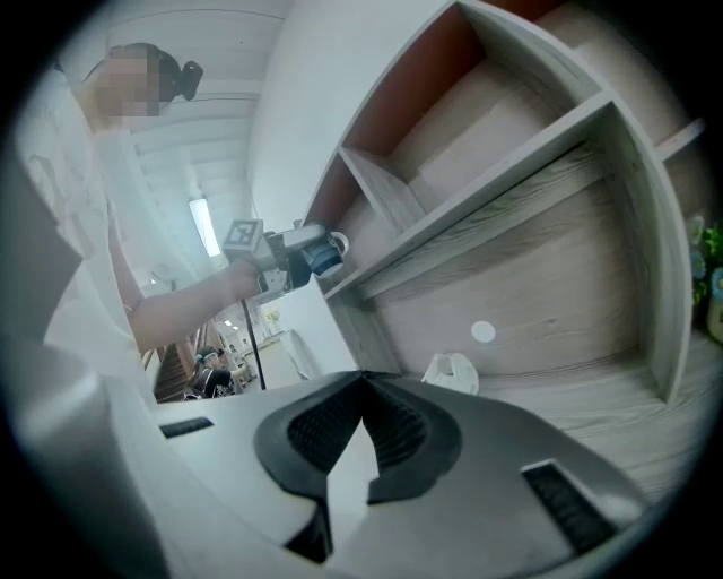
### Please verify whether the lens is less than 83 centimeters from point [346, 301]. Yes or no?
yes

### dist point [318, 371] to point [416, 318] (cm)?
138.5 centimeters

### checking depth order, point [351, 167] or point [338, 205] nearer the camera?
point [351, 167]

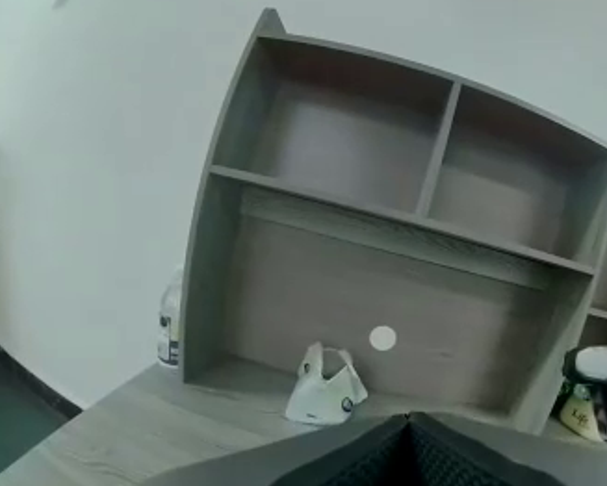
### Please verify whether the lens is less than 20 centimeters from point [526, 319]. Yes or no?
no

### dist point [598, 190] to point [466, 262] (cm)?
28.2 centimeters

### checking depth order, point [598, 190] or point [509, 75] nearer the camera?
point [598, 190]

